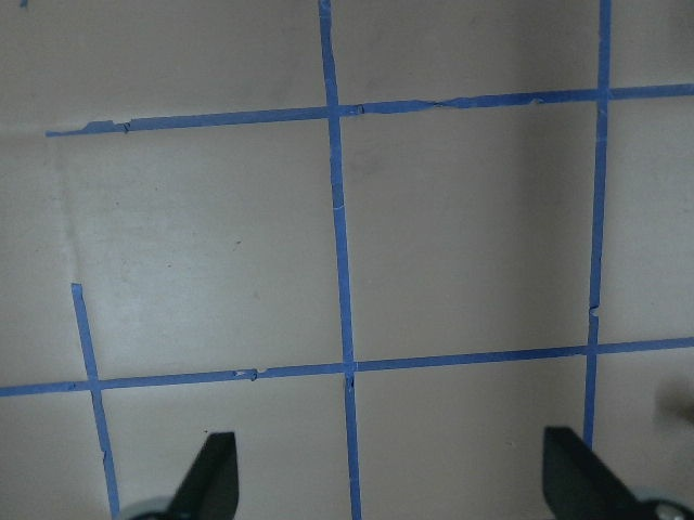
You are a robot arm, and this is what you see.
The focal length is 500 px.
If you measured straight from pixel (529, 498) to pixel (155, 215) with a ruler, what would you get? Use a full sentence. Between pixel (529, 498) and pixel (155, 215), the distance is 18.6 inches.
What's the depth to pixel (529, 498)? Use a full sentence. The depth at pixel (529, 498) is 20.8 inches.
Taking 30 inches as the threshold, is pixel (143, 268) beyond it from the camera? No
